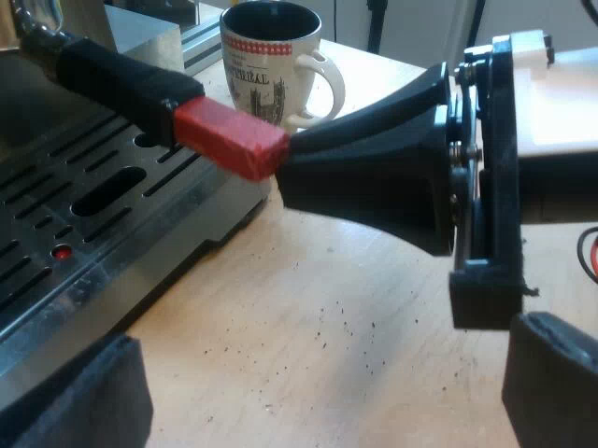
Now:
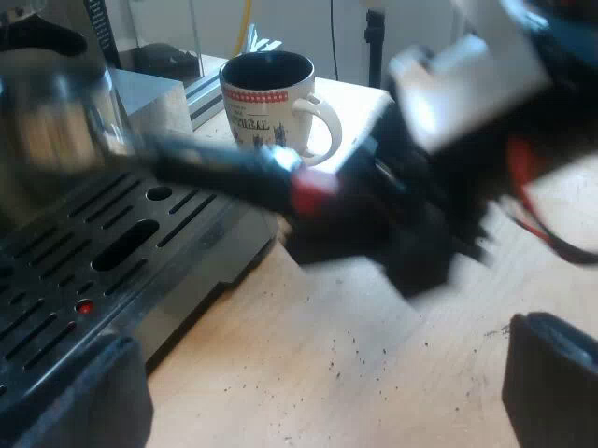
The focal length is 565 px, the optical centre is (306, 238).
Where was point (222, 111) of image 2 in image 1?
[219, 62]
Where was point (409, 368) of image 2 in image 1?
[398, 343]
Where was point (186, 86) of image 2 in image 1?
[182, 31]
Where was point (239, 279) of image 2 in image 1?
[226, 239]
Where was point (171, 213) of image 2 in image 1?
[160, 162]
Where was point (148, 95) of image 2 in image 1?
[141, 36]
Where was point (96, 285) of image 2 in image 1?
[75, 230]
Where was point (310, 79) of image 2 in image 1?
[316, 35]
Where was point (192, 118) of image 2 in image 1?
[186, 66]
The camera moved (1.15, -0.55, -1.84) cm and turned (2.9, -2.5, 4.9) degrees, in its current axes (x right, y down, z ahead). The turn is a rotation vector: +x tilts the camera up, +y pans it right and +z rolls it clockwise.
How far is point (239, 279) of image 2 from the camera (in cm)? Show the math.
Match in image 1: (226, 239)
Lens distortion: small
Corrected for the turn = (226, 239) rotated by (-2.9, 2.5, -4.9) degrees = (252, 273)
Disparity in x = 252 - 239 = 13 px
Pixels from centre = 252 - 306 = -54 px
Depth = (focal length · move right - pixels from centre · move ahead) / disparity = (565 · 1.15 - (-54) · (-1.84)) / 13 = (649.75 - 99.36) / 13 = 550.39 / 13 = 42.3 cm
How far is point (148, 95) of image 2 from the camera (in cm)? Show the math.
Match in image 1: (141, 36)
Lens distortion: small
Corrected for the turn = (141, 36) rotated by (-2.9, 2.5, -4.9) degrees = (155, 83)
Disparity in y = 83 - 95 = -12 px
Pixels from centre = 83 - 238 = -155 px
Depth = (focal length · move down - pixels from centre · move ahead) / disparity = (565 · (-0.55) - (-155) · (-1.84)) / (-12) = (-310.75 - 285.2) / (-12) = -595.95 / (-12) = 49.7 cm
